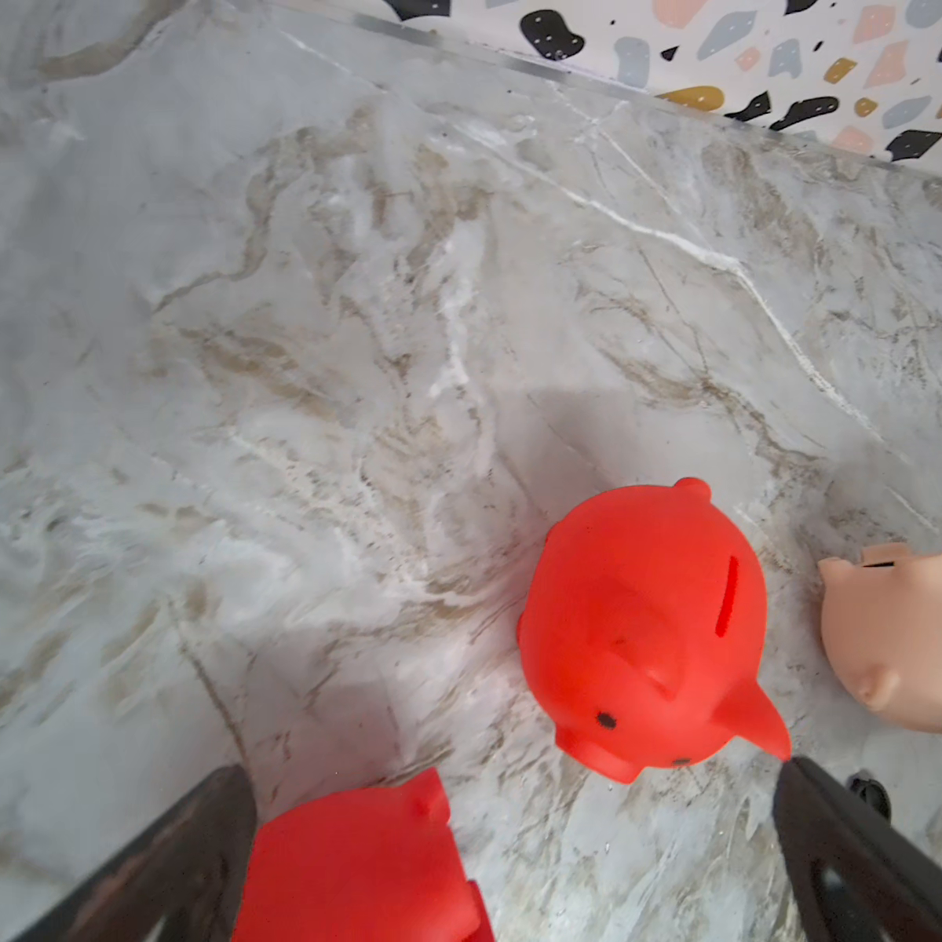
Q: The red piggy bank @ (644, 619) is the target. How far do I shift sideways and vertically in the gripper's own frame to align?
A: right: 4.6 centimeters; down: 3.8 centimeters
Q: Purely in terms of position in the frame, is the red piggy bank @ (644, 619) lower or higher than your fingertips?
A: higher
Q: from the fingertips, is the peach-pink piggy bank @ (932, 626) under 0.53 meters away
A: yes
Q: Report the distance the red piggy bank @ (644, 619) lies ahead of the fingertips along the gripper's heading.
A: 8.9 centimeters
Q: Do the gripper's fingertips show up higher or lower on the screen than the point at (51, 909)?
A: higher
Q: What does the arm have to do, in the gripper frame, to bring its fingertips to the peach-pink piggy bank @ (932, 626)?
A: right: 22.3 centimeters; down: 10.1 centimeters; forward: 16.0 centimeters
